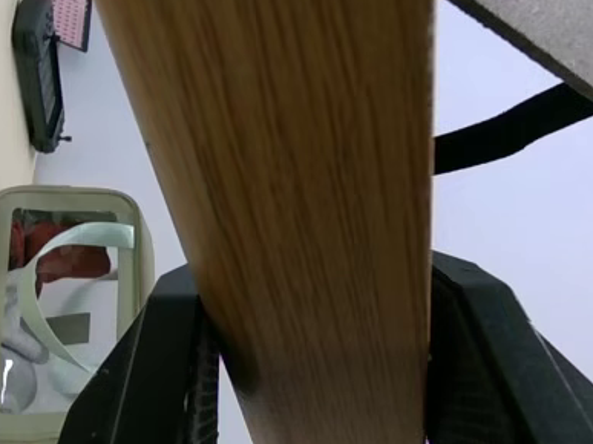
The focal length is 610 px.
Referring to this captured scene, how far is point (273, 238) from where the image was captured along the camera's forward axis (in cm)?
6.4

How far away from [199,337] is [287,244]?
1.6 cm

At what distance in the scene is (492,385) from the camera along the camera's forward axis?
0.207 ft

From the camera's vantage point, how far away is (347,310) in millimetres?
70

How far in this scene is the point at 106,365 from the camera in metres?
0.07

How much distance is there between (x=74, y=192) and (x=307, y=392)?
0.51 m

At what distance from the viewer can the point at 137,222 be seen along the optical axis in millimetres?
561

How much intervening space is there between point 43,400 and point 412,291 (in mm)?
457

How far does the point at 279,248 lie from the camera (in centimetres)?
6.5

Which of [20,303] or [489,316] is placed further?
[20,303]

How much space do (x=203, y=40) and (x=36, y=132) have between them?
68.3 centimetres

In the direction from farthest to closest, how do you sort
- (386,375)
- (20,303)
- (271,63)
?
(20,303) → (386,375) → (271,63)

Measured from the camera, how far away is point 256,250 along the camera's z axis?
66 mm

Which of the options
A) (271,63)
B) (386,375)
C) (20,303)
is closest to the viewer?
(271,63)

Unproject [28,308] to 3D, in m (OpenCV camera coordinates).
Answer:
(-0.215, 0.070, 0.471)

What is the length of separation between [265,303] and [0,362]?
1.438ft

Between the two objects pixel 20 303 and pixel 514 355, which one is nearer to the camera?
pixel 514 355

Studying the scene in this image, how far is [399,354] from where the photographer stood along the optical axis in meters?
0.07

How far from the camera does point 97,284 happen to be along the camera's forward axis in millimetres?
536

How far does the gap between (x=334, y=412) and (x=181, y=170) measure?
0.136 ft

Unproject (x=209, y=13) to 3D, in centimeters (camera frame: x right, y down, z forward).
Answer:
(-0.8, -1.9, 5.3)

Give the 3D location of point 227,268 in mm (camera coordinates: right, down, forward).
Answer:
(-8, 5, 67)

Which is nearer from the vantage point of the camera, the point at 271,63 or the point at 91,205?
the point at 271,63
